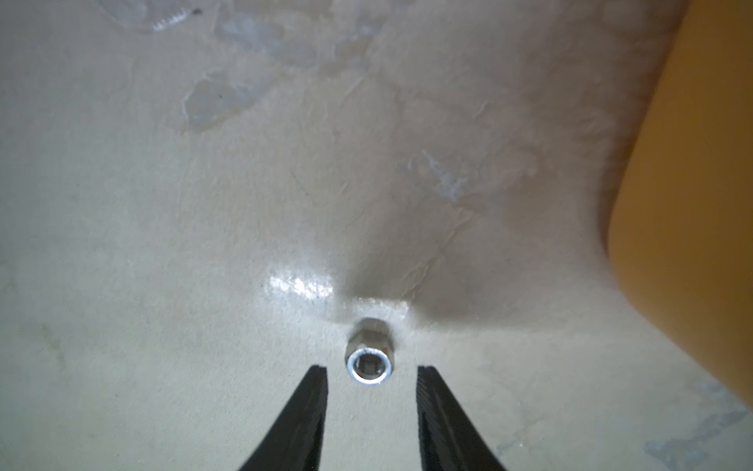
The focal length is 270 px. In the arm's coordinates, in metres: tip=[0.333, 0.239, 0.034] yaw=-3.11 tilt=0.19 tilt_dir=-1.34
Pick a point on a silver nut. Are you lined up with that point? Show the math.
Silver nut: at (370, 345)
Going straight down, the gripper lands at: (375, 353)
Gap right in the picture ≈ -0.002 m
Gap up in the picture ≈ 0.003 m
Picture right, in the arm's axes = (cos(yaw), sin(yaw)) = (cos(-3.11), sin(-3.11)) = (-1.000, -0.032)
Picture up, in the arm's axes = (-sin(yaw), cos(yaw)) = (0.032, -1.000)
Move = gap right * picture right + gap up * picture up = -0.002 * (-1.000, -0.032) + 0.003 * (0.032, -1.000) = (0.002, -0.003) m
New position = tip + move = (0.333, 0.239) + (0.002, -0.003) = (0.335, 0.236) m
Length of the move = sqrt(0.002^2 + (-0.003)^2) = 0.004 m
Lined up (within 0.02 m)? 0.004 < 0.02, so yes
